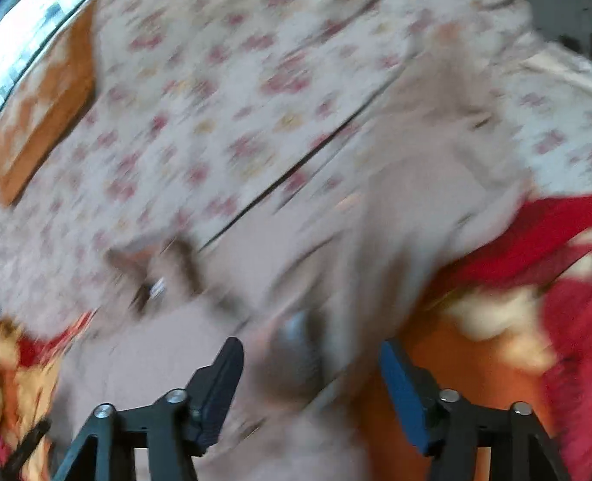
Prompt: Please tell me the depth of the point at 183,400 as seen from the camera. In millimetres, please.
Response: 66 mm

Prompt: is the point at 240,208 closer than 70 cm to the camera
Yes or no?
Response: Yes

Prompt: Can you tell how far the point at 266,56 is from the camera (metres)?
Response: 0.278 m

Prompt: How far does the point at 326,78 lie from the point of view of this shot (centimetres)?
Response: 26.7 cm

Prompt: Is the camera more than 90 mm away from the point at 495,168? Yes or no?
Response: Yes

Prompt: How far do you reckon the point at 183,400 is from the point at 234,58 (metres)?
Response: 0.359 m

